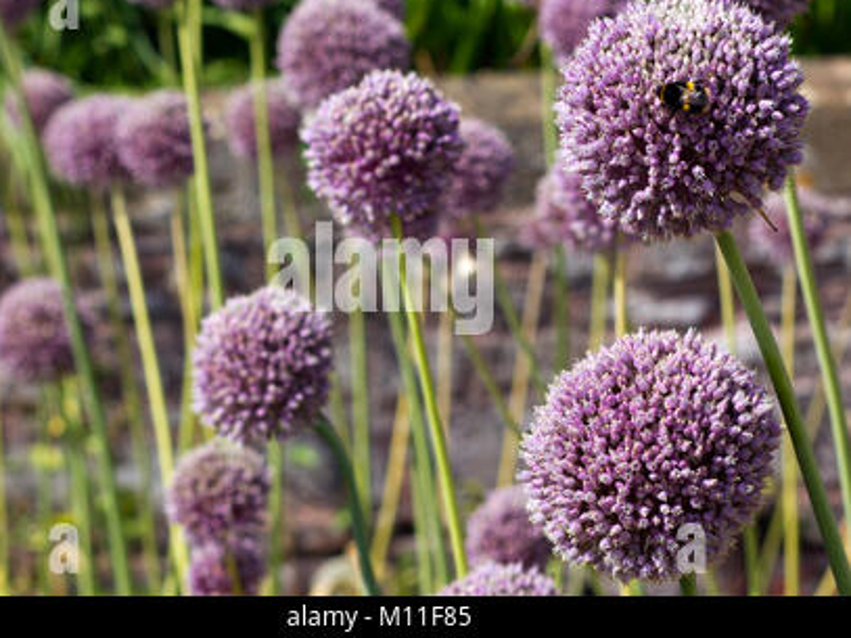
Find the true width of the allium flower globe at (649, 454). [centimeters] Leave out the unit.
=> 8.4
